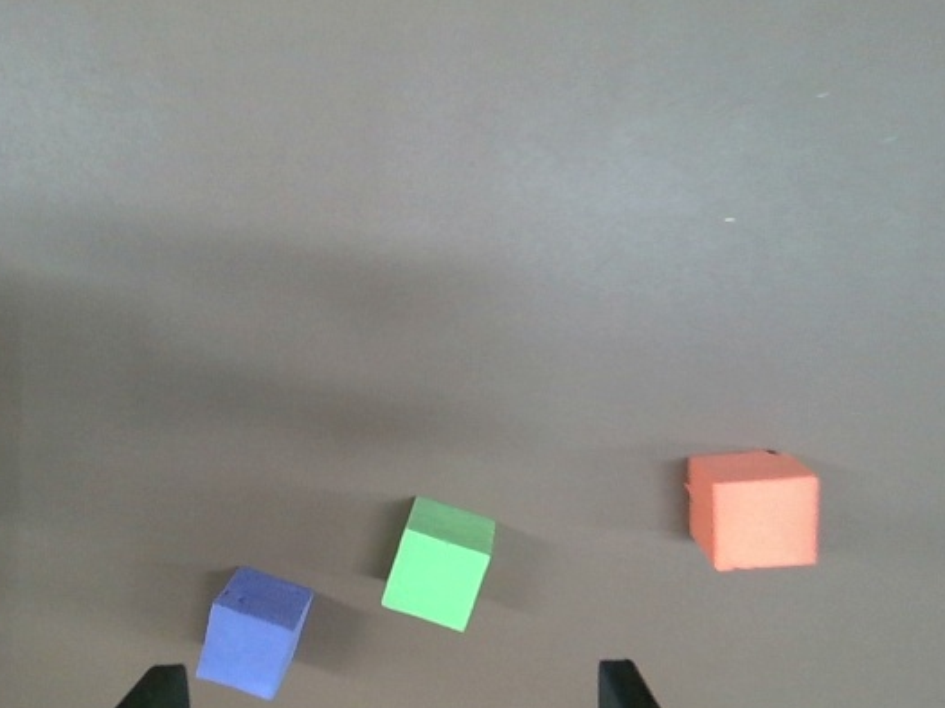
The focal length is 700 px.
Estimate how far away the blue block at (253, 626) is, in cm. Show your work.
Physical size ≈ 7.9 cm
Edges: (233, 687), (270, 578)
Size in pixels = √((270 - 233)² + (687 - 578)²) = 115 px
Depth = focal length × physical size / size in pixels = 700 × 7.9 / 115 = 48.1 cm
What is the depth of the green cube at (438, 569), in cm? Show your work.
Physical size ≈ 7.8 cm
Edges: (422, 617), (458, 510)
Size in pixels = √((458 - 422)² + (617 - 510)²) = 113 px
Depth = focal length × physical size / size in pixels = 700 × 7.8 / 113 = 48.3 cm
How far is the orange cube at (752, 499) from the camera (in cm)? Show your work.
Physical size ≈ 7.5 cm
Edges: (750, 453), (757, 566)
Size in pixels = √((757 - 750)² + (566 - 453)²) = 113 px
Depth = focal length × physical size / size in pixels = 700 × 7.5 / 113 = 46.5 cm
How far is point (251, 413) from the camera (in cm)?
50.0
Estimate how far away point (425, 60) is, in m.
0.430
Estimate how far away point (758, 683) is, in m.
0.523
